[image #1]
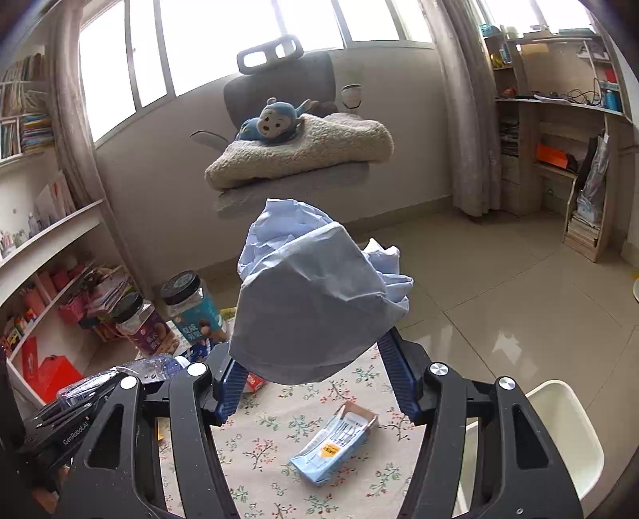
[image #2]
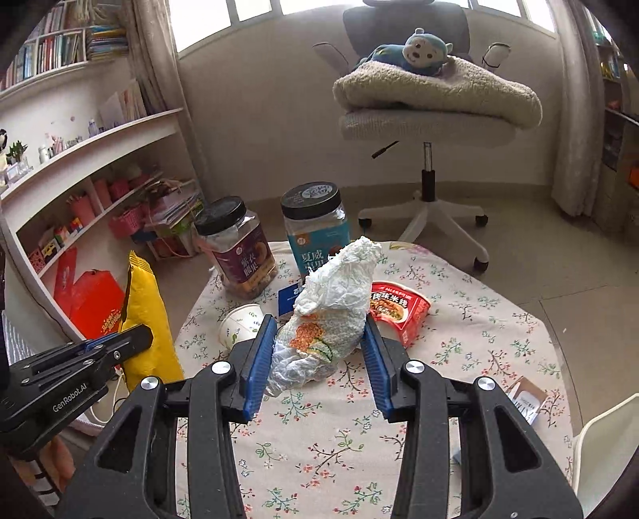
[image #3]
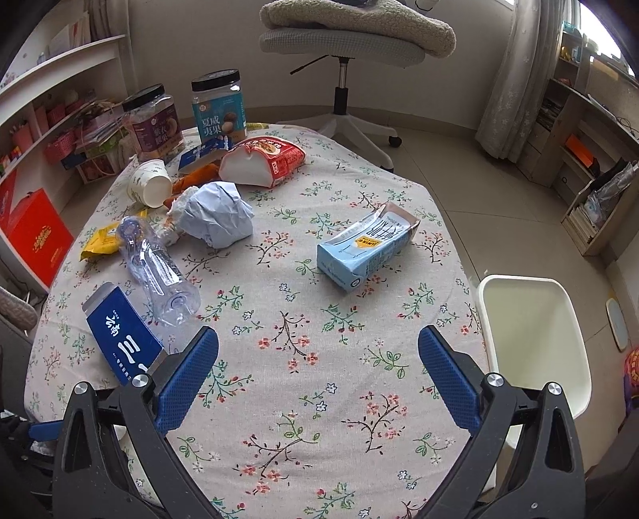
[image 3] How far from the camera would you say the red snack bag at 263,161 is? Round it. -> 33 cm
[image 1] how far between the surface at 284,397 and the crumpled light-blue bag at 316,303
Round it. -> 35 cm
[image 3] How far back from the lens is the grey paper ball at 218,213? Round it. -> 24 cm
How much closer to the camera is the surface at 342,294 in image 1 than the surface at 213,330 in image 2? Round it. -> 32 cm
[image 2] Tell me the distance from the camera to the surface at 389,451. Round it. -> 20 cm
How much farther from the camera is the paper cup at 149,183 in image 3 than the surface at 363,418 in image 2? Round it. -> 5 cm
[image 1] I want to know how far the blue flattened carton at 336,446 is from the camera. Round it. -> 24 cm
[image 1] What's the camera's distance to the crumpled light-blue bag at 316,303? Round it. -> 7 cm
